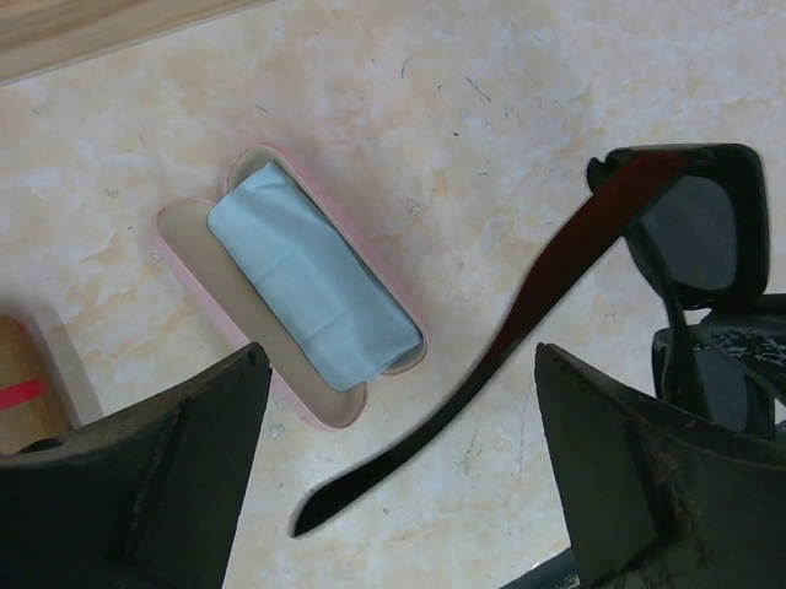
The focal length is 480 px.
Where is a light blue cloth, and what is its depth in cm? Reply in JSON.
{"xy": [350, 328], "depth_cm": 29.9}
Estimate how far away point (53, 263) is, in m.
0.278
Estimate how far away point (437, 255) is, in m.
0.331
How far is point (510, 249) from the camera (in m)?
0.343
